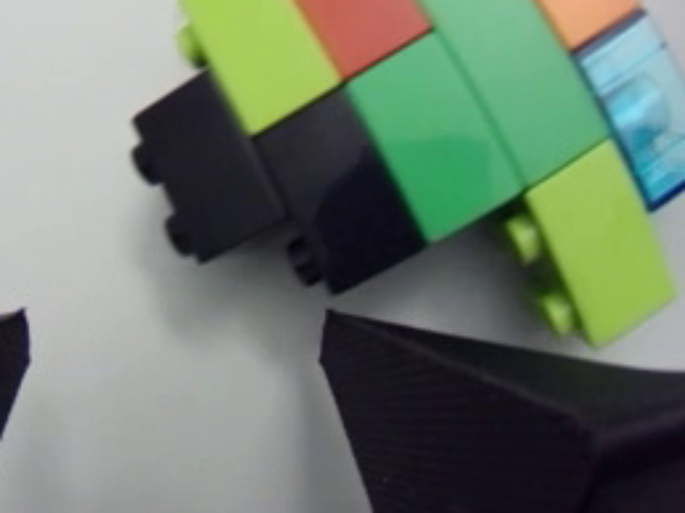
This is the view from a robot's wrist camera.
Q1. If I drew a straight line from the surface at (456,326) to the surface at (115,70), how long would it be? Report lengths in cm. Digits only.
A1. 10.3

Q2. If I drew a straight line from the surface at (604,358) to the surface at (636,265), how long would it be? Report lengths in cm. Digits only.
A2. 4.1

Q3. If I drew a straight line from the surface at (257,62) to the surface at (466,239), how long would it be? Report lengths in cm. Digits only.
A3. 6.0

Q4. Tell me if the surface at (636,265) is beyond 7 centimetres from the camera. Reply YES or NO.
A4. YES

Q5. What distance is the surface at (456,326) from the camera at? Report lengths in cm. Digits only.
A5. 13.3

